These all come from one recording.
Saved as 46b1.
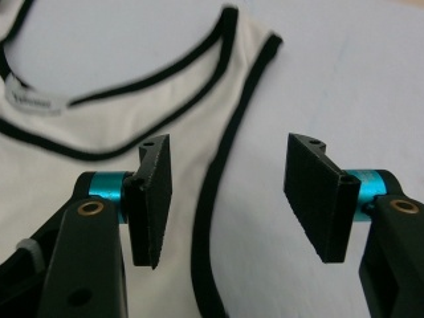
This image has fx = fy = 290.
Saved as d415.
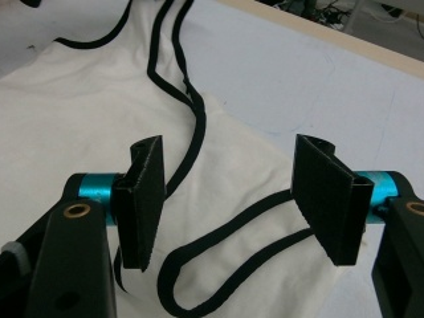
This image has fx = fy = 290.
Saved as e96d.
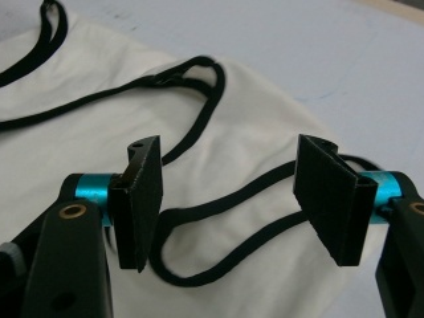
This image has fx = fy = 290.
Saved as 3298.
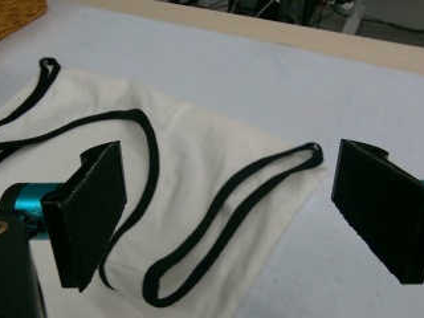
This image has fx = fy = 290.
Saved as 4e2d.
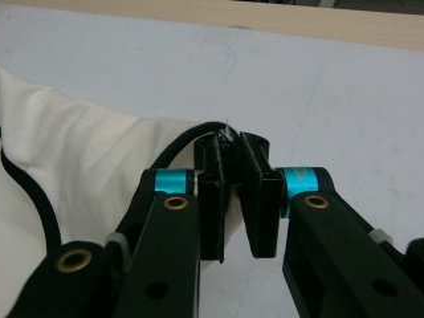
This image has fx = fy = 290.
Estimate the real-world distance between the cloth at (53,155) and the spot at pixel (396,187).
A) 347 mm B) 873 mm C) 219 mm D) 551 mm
C
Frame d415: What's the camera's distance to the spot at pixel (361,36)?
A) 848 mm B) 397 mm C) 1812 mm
C
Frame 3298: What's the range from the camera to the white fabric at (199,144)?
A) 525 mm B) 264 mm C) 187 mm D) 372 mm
B
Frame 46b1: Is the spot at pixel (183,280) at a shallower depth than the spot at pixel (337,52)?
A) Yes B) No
A
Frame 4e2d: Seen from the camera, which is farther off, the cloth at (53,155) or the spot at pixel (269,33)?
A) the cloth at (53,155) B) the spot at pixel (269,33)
B
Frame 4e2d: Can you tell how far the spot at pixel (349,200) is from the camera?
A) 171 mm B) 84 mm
A
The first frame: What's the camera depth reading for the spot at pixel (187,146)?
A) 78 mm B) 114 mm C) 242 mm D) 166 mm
D
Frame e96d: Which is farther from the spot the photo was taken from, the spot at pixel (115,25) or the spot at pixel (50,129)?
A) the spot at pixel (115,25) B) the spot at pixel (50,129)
A
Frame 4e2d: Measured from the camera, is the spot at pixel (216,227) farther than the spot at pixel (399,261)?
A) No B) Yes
B
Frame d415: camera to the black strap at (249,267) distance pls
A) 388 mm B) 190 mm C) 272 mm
B
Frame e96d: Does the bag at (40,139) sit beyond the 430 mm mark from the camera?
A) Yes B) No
B
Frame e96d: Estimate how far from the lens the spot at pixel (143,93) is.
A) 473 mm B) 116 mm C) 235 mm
C
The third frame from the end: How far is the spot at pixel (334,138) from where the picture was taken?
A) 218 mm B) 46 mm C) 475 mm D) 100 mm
A
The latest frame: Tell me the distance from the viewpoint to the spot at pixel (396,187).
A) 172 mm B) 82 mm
A
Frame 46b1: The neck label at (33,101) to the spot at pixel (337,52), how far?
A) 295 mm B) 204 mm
B
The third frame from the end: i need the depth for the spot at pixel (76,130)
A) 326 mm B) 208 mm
B
